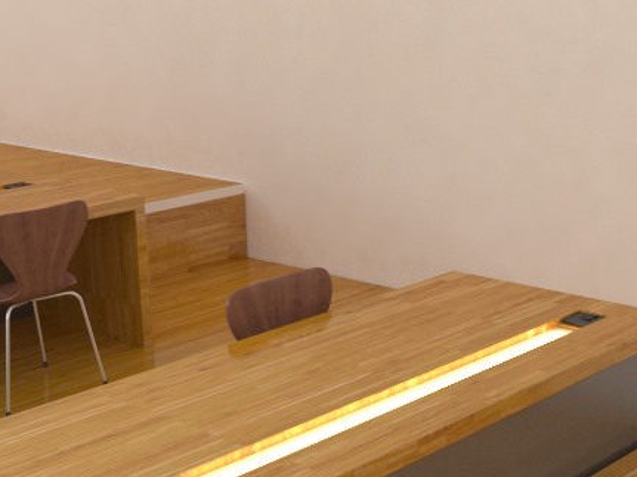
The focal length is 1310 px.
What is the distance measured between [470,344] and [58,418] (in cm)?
102

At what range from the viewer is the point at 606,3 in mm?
4982

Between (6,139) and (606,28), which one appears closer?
(606,28)

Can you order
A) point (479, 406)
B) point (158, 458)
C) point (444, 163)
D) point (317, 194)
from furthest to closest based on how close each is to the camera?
point (317, 194) → point (444, 163) → point (479, 406) → point (158, 458)

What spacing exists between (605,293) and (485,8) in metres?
1.26

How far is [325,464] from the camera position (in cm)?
251

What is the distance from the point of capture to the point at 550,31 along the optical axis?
5176mm

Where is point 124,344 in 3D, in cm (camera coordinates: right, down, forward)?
(-77, 43, 527)

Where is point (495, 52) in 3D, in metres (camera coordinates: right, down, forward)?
(0.73, -0.76, 5.38)

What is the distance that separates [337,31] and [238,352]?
302 cm

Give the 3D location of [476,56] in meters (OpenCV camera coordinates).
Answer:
(0.66, -0.75, 5.45)

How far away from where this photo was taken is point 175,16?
6685 millimetres

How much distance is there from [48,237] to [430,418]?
216 cm

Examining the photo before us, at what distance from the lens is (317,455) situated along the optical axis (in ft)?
8.38

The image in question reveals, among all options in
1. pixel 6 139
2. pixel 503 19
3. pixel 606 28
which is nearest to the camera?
pixel 606 28

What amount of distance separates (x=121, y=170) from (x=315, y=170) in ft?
4.12

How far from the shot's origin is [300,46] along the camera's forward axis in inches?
241

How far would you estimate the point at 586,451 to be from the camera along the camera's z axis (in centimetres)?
316

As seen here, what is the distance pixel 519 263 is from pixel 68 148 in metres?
3.08

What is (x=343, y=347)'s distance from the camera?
126 inches

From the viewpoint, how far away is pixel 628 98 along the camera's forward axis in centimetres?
498

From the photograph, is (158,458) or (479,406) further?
(479,406)
